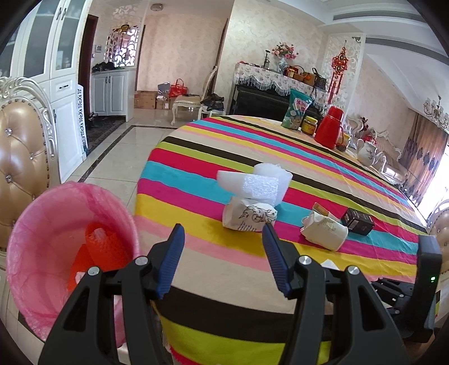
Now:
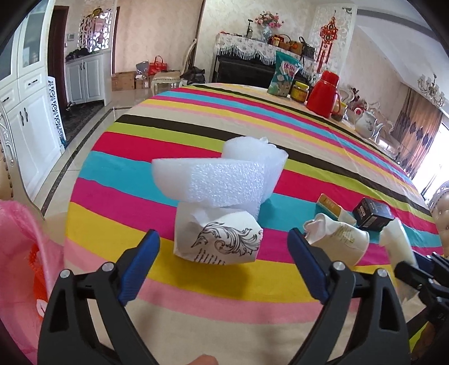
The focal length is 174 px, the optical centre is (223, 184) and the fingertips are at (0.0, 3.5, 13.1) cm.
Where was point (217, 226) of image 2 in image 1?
[254, 207]
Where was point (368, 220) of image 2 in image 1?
[351, 223]
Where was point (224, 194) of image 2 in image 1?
[257, 192]
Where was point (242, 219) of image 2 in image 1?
[266, 206]
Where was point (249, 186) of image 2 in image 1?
[270, 189]
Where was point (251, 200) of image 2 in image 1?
[270, 198]
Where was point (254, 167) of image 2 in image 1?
[273, 180]
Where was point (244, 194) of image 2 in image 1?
[267, 193]
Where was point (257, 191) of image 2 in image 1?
[274, 193]
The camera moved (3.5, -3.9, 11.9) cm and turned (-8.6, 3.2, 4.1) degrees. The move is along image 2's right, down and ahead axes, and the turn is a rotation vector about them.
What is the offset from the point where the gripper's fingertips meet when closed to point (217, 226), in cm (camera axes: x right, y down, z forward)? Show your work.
Match in image 1: (254, 207)
Lens distortion: small
Corrected for the turn = (254, 207) rotated by (8.6, -3.2, -4.1) degrees = (244, 179)
Parallax in y = 179 - 226 = -47 px
Pixels from centre = 179 - 184 = -5 px
Depth = (focal length × move down - pixels from centre × move ahead) / parallax = (174 × (-3.9) - (-5) × 11.9) / (-47) = (-678.6 - (-59.5)) / (-47) = -619.1 / (-47) = 13.2 cm
Right of the camera = (x - centre x) × depth / focal length = (217 - 223) × 13.2 / 174 = -0.5 cm
Down from the camera = (y - centre y) × depth / focal length = (226 - 184) × 13.2 / 174 = 3.2 cm
From the fingertips = (right, down, depth) - fingertips = (-0.5, 3.2, 13.2) - (0.0, 3.5, 13.1) = (-0.5, -0.3, 0.1) cm
Between the fingers? yes
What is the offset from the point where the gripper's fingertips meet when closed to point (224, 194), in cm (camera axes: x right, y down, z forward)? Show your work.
Match in image 1: (257, 192)
Lens distortion: small
Corrected for the turn = (257, 192) rotated by (8.6, -3.2, -4.1) degrees = (247, 164)
Parallax in y = 164 - 194 = -30 px
Pixels from centre = 164 - 184 = -20 px
Depth = (focal length × move down - pixels from centre × move ahead) / parallax = (174 × (-3.9) - (-20) × 11.9) / (-30) = (-678.6 - (-238)) / (-30) = -440.6 / (-30) = 14.7 cm
Right of the camera = (x - centre x) × depth / focal length = (224 - 223) × 14.7 / 174 = 0.1 cm
Down from the camera = (y - centre y) × depth / focal length = (194 - 184) × 14.7 / 174 = 0.8 cm
From the fingertips = (right, down, depth) - fingertips = (0.1, 0.8, 14.7) - (0.0, 3.5, 13.1) = (0.1, -2.7, 1.6) cm
Between the fingers? no
